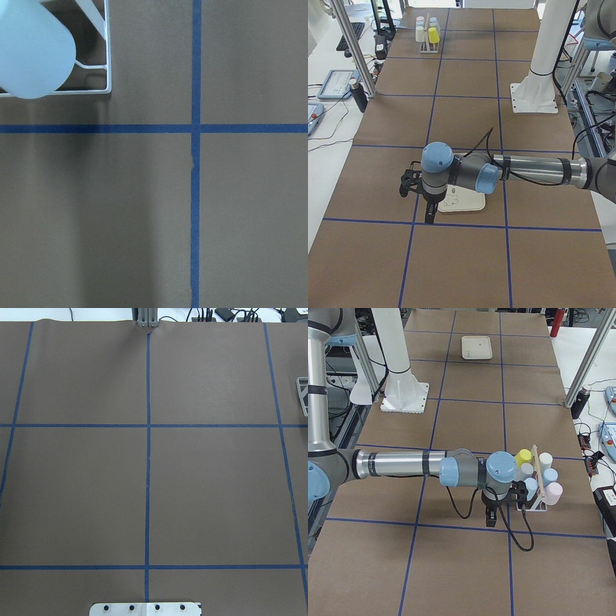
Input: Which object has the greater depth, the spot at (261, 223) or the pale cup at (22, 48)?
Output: The spot at (261, 223) is further.
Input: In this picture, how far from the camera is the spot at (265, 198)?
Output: 32.5 centimetres, roughly.
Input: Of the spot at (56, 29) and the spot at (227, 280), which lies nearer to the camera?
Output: Looks like the spot at (56, 29).
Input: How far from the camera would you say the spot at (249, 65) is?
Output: Approximately 32.2 centimetres.
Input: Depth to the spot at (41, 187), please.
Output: Estimated at 35.1 centimetres.
